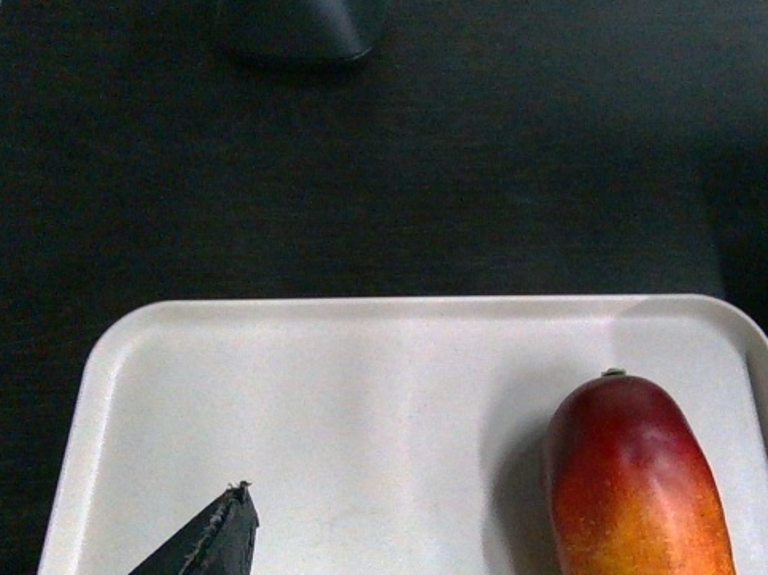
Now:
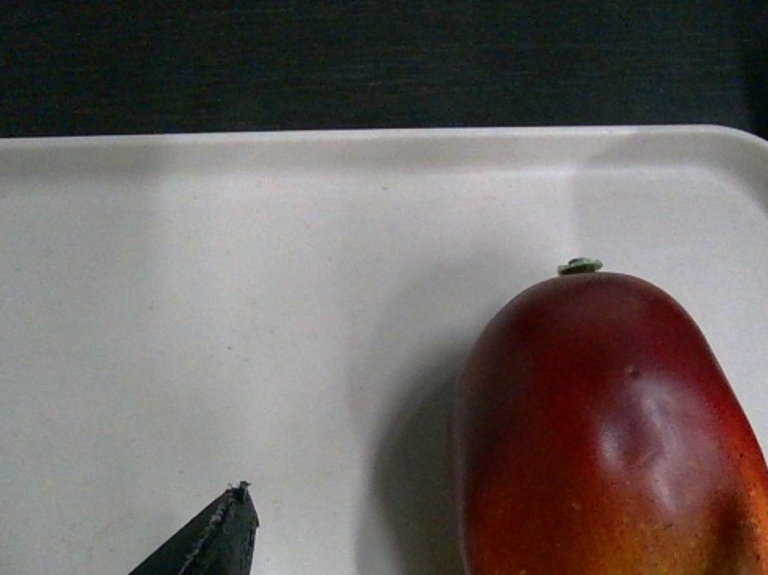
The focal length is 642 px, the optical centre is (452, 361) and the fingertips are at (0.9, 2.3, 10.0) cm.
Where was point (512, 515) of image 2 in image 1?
[577, 491]
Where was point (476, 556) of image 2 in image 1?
[557, 513]
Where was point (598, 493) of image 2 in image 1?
[620, 478]
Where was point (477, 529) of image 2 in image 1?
[558, 499]
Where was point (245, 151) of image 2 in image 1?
[419, 307]
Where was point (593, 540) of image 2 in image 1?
[617, 500]
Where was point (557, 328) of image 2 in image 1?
[600, 403]
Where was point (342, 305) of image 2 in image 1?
[475, 394]
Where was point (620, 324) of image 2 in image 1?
[635, 401]
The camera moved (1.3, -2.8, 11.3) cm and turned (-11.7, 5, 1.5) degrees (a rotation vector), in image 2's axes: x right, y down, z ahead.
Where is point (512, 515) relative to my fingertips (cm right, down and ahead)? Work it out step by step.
In image 1: (577, 491)
Lens distortion: small
Without the rotation = (577, 491) rotated by (11.7, -5, -1.5) degrees = (519, 355)
Disparity in y = 355 - 515 = -160 px
Pixels from centre = 355 - 361 = -6 px
Depth = (focal length · move down - pixels from centre · move ahead) / disparity = (642 · (-2.8) - (-6) · 11.3) / (-160) = (-1797.6 - (-67.8)) / (-160) = -1729.8 / (-160) = 10.8 cm
Right of the camera = (x - centre x) · depth / focal length = (512 - 452) · 10.8 / 642 = 1.0 cm
Down from the camera = (y - centre y) · depth / focal length = (515 - 361) · 10.8 / 642 = 2.6 cm
Offset = (right, down, depth) - fingertips = (1.0, 2.6, 10.8) - (0.9, 2.3, 10.0) = (0.1, 0.3, 0.8) cm
Would the fingertips close on that exact spot? yes
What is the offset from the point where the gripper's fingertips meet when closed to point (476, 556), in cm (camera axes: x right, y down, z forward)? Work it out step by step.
In image 1: (557, 513)
Lens distortion: small
Without the rotation = (557, 513) rotated by (11.7, -5, -1.5) degrees = (500, 376)
Disparity in y = 376 - 556 = -180 px
Pixels from centre = 376 - 361 = 15 px
Depth = (focal length · move down - pixels from centre · move ahead) / disparity = (642 · (-2.8) - 15 · 11.3) / (-180) = (-1797.6 - 169.5) / (-180) = -1967.1 / (-180) = 10.9 cm
Right of the camera = (x - centre x) · depth / focal length = (476 - 452) · 10.9 / 642 = 0.4 cm
Down from the camera = (y - centre y) · depth / focal length = (556 - 361) · 10.9 / 642 = 3.3 cm
Offset = (right, down, depth) - fingertips = (0.4, 3.3, 10.9) - (0.9, 2.3, 10.0) = (-0.5, 1.0, 0.9) cm
Would the fingertips close on that exact spot? maybe
